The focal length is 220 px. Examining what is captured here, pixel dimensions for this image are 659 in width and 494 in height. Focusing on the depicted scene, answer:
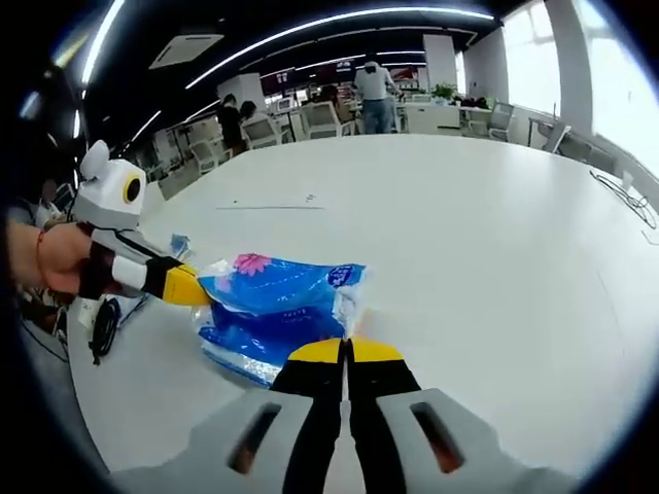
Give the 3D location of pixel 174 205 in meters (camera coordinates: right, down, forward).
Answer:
(-0.581, -0.120, 0.589)

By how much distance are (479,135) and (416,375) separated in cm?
310.9

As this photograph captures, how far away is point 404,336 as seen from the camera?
0.165 m

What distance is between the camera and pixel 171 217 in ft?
1.630

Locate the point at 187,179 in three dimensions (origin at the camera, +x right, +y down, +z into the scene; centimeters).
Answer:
(-336.4, -132.1, 377.8)

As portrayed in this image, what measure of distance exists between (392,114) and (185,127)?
5.173 meters

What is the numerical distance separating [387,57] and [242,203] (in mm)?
5843

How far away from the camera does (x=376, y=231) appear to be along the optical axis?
0.288 m

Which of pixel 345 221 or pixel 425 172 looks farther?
pixel 425 172

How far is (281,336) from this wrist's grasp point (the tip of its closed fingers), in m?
0.055

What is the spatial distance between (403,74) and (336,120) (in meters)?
3.720

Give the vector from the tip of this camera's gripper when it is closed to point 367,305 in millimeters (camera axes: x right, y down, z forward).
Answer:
(13, 6, 69)

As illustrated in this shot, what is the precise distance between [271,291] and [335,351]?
0.288 ft

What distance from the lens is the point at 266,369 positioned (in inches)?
4.80

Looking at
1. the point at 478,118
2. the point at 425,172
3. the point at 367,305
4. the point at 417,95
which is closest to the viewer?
the point at 367,305

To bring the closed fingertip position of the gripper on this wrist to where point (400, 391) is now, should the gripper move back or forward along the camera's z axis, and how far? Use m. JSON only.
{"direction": "back", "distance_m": 0.067}

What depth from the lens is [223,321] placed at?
14.7 cm

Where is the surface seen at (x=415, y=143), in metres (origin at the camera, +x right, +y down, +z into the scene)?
(0.242, -0.313, 0.630)

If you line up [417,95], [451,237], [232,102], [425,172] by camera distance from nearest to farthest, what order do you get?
[451,237], [425,172], [232,102], [417,95]

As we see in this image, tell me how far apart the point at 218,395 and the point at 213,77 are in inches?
255.58

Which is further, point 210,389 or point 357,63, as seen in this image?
point 357,63

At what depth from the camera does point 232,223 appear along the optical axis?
0.376m

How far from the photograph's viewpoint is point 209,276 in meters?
0.163

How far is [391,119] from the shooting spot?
2.431 meters

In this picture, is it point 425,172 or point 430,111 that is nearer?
point 425,172

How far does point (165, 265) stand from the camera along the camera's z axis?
0.438 ft

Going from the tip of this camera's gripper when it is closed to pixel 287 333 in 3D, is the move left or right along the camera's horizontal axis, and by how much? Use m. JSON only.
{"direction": "left", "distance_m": 0.048}
